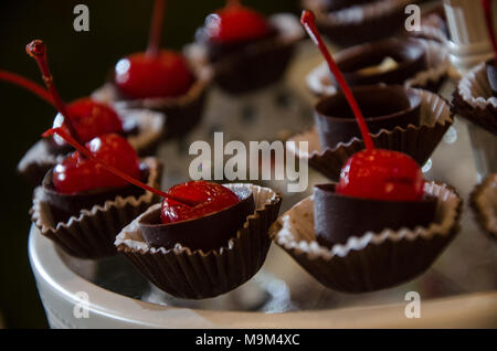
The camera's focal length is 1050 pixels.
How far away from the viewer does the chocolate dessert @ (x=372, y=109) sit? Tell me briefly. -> It's 31 cm away.
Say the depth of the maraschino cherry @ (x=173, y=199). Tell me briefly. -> It's 27 cm away.
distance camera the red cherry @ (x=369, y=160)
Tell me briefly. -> Approximately 26 cm.
